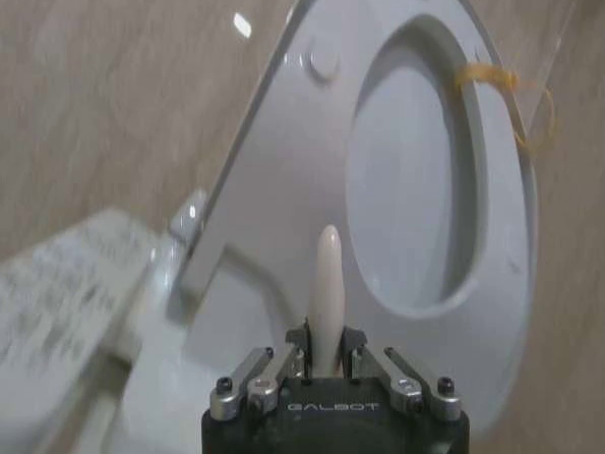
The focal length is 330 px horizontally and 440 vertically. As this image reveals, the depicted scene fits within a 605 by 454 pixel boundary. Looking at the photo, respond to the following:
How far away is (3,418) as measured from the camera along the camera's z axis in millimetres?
133

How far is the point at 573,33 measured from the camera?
89.7 centimetres

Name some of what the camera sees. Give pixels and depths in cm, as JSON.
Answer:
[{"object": "lid", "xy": [279, 191], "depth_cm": 31.6}, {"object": "handle", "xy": [327, 279], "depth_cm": 19.3}]

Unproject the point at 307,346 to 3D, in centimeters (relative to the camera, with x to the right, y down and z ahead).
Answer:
(0.2, 5.1, 18.6)

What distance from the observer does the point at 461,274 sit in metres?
0.420

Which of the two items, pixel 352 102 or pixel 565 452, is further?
pixel 565 452

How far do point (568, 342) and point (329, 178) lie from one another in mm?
597

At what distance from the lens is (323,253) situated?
19.6 centimetres

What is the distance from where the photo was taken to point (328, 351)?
0.186 m

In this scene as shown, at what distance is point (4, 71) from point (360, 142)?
54.9 cm

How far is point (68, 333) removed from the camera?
17.9cm

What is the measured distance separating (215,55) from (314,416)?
61.0 cm

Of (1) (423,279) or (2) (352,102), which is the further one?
(1) (423,279)

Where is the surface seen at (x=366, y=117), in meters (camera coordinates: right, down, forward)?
(0.081, -0.105, 0.425)

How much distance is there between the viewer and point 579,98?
2.636 feet

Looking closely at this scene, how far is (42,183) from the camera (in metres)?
0.533

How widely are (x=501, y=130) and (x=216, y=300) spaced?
1.367ft

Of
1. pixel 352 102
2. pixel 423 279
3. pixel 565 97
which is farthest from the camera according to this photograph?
pixel 565 97
